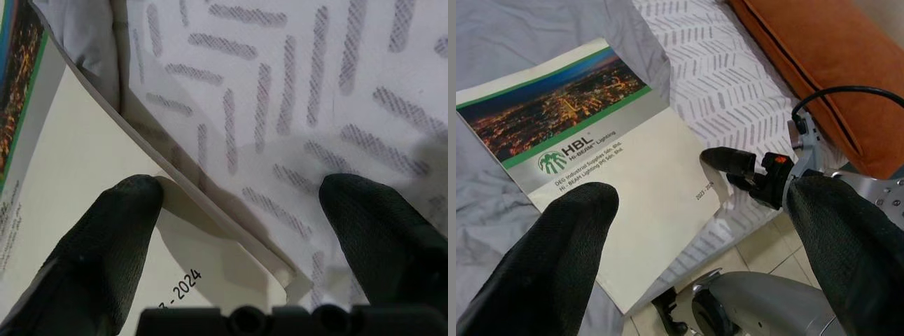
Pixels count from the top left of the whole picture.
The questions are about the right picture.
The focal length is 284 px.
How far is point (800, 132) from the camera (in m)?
0.29
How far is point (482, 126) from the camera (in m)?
0.28
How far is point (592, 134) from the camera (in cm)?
31.1
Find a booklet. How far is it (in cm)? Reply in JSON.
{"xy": [603, 162], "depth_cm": 30.1}
